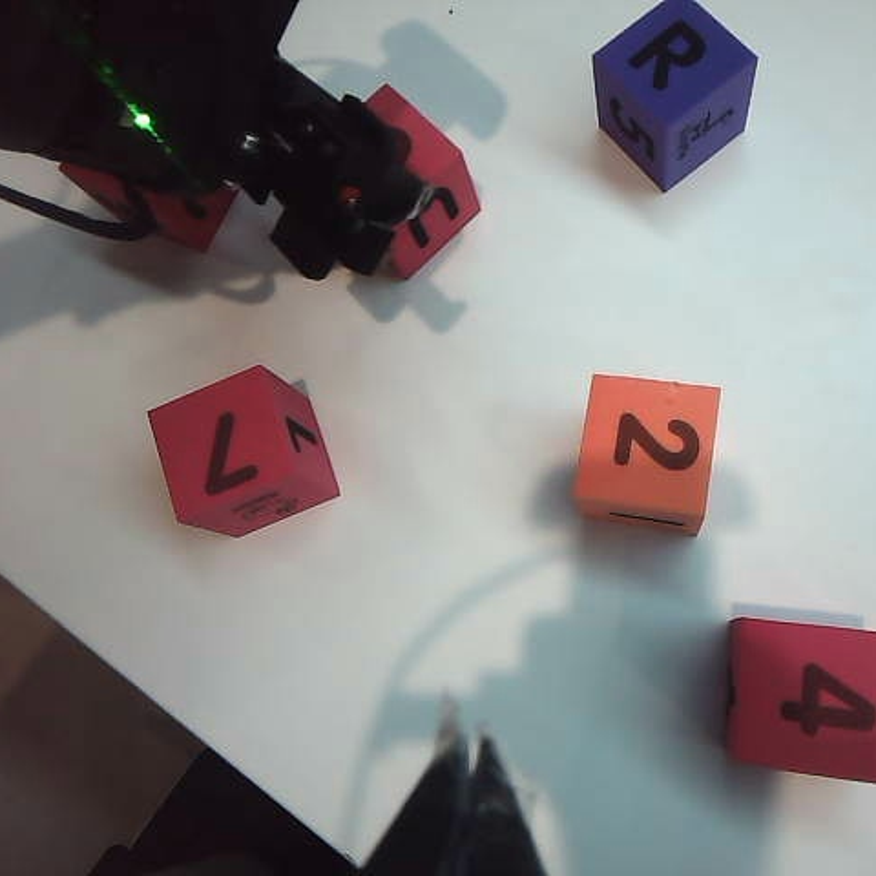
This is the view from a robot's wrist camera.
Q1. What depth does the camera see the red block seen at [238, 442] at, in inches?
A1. 13.2 in

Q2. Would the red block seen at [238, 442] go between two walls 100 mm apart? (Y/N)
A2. Y

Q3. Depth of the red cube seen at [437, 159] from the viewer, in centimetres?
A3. 35.7 cm

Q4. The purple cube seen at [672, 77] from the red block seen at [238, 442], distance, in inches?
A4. 9.3 in

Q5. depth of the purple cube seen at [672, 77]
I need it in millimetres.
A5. 353 mm

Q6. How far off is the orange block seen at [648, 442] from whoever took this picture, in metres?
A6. 0.315 m

